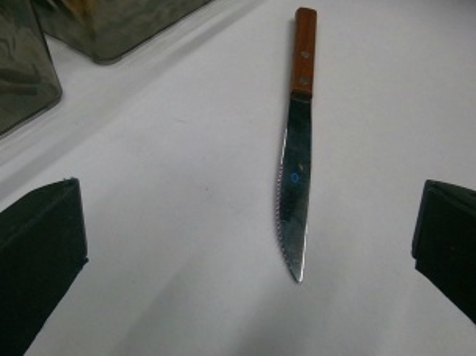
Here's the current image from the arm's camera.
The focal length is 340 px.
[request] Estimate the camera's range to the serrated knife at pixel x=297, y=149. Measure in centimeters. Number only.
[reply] 17.5
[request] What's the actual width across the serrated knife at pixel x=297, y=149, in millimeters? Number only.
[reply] 16
